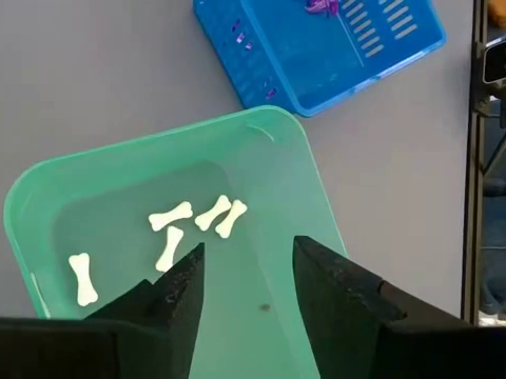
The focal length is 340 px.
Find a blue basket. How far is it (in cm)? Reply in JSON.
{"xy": [302, 57], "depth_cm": 25.7}
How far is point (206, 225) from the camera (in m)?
0.21
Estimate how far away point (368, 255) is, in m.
0.26
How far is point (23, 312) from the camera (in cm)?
16.4
